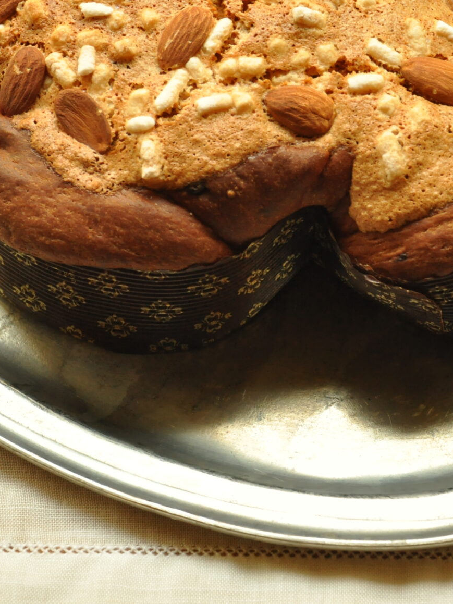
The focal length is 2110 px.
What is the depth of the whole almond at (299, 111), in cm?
61.0
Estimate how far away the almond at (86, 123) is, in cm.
63.9
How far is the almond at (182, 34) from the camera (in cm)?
64.6
